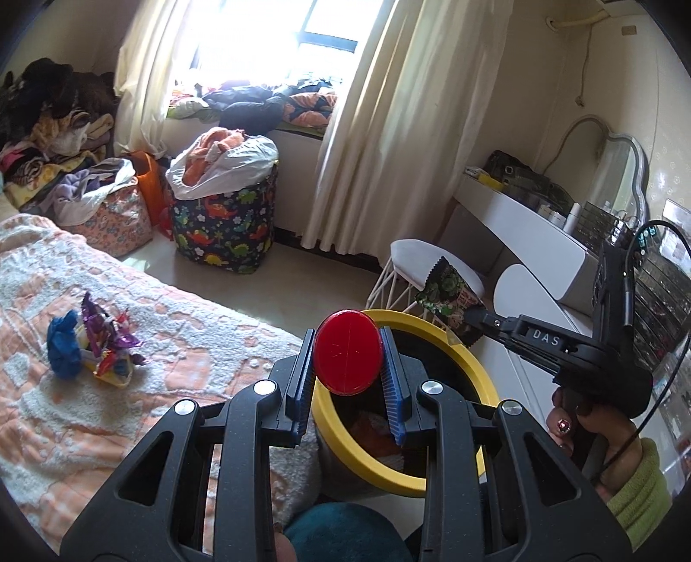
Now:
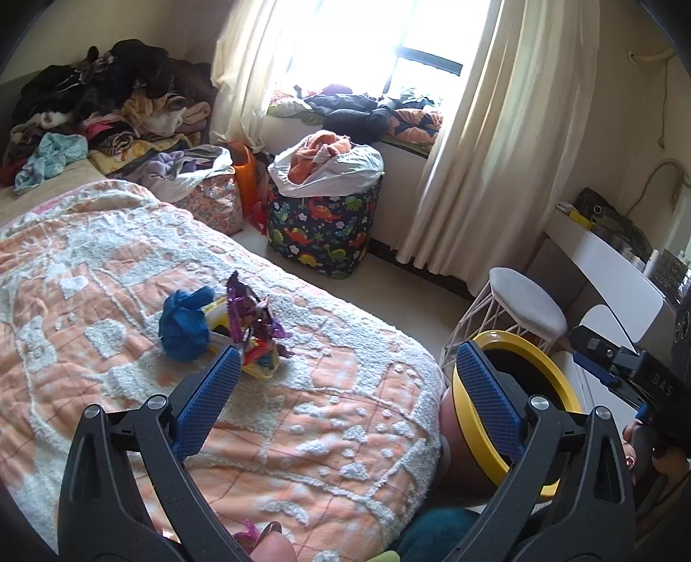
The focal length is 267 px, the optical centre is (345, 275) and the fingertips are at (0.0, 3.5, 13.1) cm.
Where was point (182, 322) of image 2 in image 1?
[58, 345]
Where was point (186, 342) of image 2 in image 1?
[64, 362]
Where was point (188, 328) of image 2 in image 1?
[64, 349]
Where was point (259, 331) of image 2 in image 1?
[111, 344]
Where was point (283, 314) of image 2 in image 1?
[146, 323]
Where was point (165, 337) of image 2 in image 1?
[51, 360]
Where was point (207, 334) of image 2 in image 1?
[79, 352]
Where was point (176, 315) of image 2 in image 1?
[54, 340]
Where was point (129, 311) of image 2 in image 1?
[30, 342]
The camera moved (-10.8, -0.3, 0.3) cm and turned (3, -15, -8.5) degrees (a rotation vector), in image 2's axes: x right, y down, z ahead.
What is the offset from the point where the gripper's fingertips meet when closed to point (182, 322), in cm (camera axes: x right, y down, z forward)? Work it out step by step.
Same point in image 1: (58, 345)
Lens distortion: too large to triangulate
Depth ≈ 20.9 cm
Right of the camera ≈ -14.9 cm
Down from the camera ≈ 4.3 cm
From the fingertips = (right, down, depth) − fingertips = (-14.9, 4.3, 20.9) − (0.0, 3.5, 13.1) = (-14.9, 0.8, 7.8) cm
Is that point where the fingertips would close? no
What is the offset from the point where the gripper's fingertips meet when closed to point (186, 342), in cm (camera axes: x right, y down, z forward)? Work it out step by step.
Same point in image 1: (64, 362)
Lens distortion: too large to triangulate
Depth ≈ 20.6 cm
Right of the camera ≈ -14.5 cm
Down from the camera ≈ 6.1 cm
From the fingertips = (right, down, depth) − fingertips = (-14.5, 6.1, 20.6) − (0.0, 3.5, 13.1) = (-14.5, 2.6, 7.5) cm
Is that point where the fingertips would close? no
